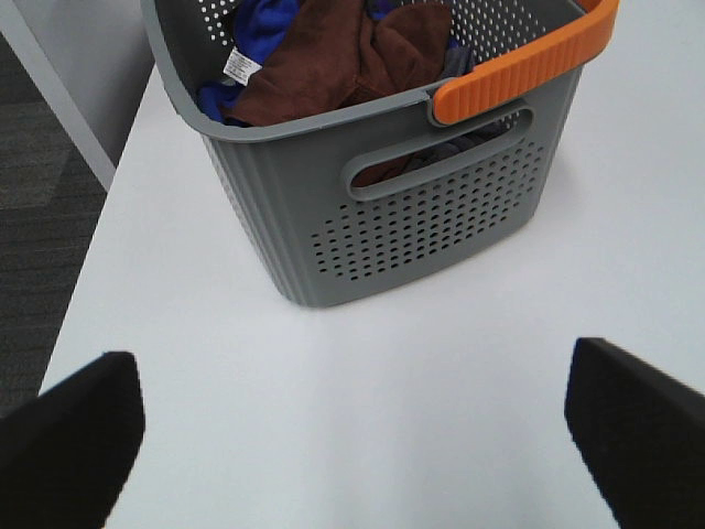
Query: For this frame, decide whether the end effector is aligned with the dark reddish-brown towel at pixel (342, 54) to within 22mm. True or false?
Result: false
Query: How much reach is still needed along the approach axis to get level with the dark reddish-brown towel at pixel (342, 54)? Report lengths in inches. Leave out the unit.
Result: 16.0
